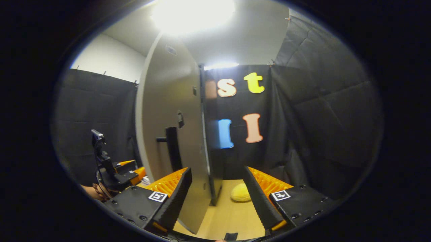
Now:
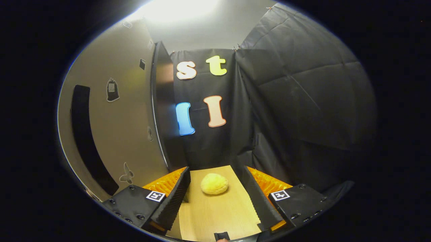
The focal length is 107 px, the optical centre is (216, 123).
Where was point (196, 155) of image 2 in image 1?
[231, 169]
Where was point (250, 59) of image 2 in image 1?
[285, 78]
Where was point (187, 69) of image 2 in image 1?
[227, 86]
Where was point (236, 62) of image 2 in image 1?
[272, 78]
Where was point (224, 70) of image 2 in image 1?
[262, 88]
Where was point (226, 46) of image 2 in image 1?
[261, 62]
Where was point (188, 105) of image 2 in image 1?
[228, 121]
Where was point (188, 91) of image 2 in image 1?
[229, 109]
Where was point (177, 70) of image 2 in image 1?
[218, 88]
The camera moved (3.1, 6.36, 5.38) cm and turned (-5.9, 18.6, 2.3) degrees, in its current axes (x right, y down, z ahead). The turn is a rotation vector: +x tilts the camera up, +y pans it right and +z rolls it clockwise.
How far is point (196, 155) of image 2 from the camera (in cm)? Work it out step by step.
Same point in image 1: (231, 169)
Lens distortion: too large to triangulate
Depth ~ 94.3 cm
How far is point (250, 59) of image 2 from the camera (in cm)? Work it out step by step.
Same point in image 1: (285, 78)
Lens distortion: too large to triangulate
Depth ~ 67.9 cm
